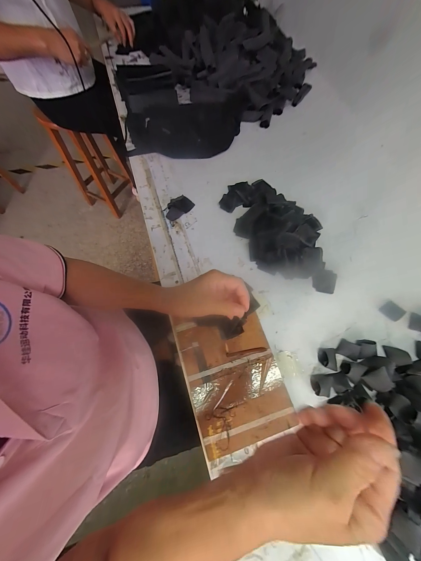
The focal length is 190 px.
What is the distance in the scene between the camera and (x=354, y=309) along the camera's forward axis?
44.2 cm

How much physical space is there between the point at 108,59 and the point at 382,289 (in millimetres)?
1366

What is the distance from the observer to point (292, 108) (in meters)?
0.74

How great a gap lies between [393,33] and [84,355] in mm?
1489

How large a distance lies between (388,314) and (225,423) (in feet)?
1.44

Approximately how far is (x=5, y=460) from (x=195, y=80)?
107.6 centimetres

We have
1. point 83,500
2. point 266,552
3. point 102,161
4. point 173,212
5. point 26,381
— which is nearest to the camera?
point 83,500

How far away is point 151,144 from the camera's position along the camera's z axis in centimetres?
64.1

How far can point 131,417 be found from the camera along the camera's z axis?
32.0 cm

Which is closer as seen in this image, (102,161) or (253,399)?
(253,399)

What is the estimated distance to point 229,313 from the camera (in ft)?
0.82

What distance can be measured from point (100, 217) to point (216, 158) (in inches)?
49.42

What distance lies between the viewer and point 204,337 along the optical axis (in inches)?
15.53

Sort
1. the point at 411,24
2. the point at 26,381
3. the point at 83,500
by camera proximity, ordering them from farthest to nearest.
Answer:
the point at 411,24
the point at 26,381
the point at 83,500

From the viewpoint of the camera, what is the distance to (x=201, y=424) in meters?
0.34

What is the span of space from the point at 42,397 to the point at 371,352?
54.2 cm

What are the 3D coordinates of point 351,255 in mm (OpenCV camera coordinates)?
(369, -64, 488)

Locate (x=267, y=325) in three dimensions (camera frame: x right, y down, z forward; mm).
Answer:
(128, 101, 417)

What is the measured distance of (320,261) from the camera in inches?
17.42

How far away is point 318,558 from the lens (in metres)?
0.29

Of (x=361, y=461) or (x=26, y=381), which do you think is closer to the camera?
(x=361, y=461)

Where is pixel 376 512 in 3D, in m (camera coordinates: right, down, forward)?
(0.112, 0.156, 0.125)

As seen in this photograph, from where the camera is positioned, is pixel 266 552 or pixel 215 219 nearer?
pixel 266 552
